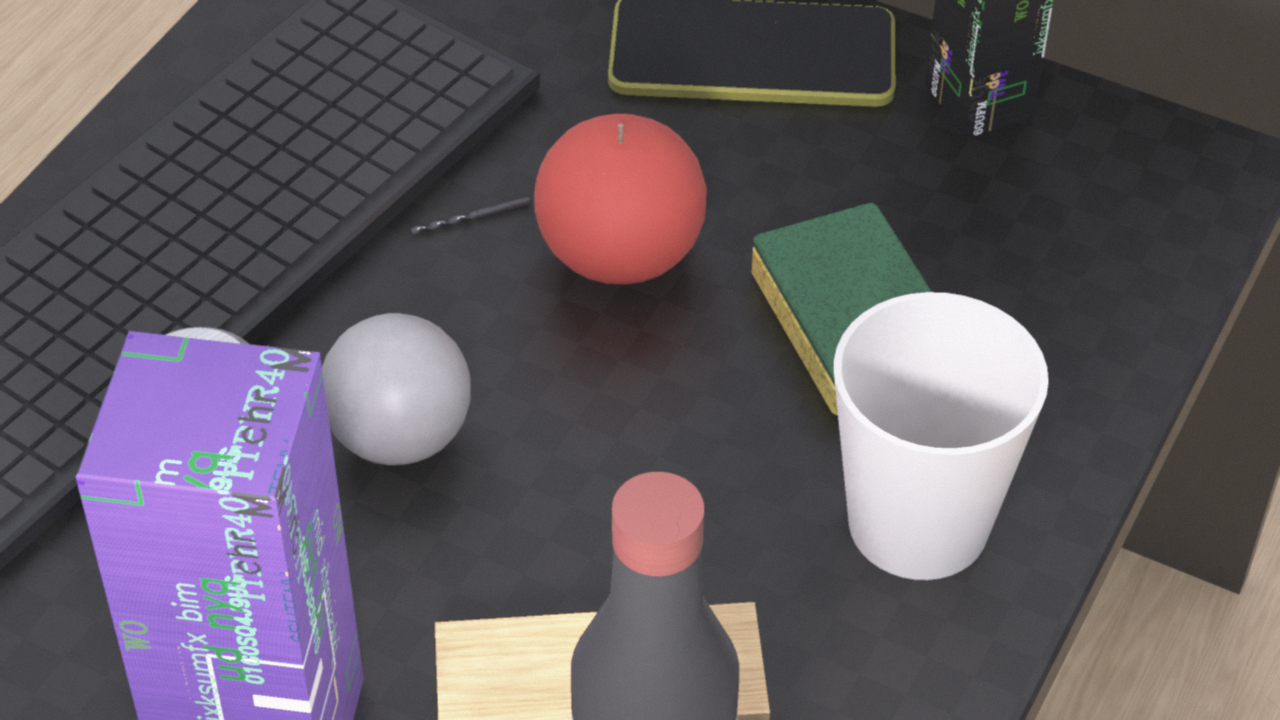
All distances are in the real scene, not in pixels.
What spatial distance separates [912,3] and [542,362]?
549 millimetres

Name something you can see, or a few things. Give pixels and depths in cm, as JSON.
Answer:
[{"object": "cup", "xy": [934, 400], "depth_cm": 110.6}, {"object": "box", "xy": [222, 533], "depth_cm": 88.2}]

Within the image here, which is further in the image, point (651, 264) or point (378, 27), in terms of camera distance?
point (378, 27)

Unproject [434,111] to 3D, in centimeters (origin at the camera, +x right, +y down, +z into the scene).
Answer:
(-10.2, -12.3, 126.4)

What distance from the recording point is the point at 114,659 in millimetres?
1069

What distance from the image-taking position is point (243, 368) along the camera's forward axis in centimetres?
90.1

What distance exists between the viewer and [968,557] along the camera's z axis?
1095 mm

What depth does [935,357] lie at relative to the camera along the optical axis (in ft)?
3.58

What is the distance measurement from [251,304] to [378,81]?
0.513ft

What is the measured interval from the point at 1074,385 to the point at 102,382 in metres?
0.44

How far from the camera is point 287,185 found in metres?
1.23

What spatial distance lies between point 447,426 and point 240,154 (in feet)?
0.71

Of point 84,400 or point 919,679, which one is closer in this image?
point 919,679

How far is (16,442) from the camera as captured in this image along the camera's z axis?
3.698 ft

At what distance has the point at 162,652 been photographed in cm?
94.5

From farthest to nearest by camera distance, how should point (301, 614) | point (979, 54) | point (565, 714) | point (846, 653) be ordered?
point (979, 54) > point (846, 653) > point (565, 714) > point (301, 614)

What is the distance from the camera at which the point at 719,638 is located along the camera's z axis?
885mm

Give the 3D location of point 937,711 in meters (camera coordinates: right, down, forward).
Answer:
(0.123, 0.145, 1.055)
